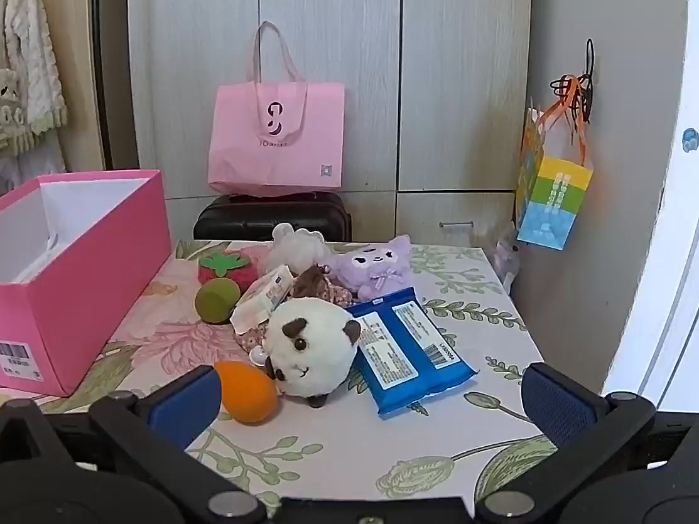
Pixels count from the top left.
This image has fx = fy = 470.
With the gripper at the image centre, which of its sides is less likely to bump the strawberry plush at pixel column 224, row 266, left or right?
Right.

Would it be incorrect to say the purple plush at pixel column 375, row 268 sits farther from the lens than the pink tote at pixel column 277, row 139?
Yes.

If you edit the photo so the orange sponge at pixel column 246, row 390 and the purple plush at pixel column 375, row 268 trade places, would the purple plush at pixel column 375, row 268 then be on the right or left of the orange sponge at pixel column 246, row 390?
Left.

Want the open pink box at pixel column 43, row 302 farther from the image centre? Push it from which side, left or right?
Right.

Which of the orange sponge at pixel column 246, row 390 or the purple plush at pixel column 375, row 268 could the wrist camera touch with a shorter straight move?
The orange sponge.

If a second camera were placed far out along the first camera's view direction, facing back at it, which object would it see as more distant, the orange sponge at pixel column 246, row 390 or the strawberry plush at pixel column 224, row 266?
The orange sponge.

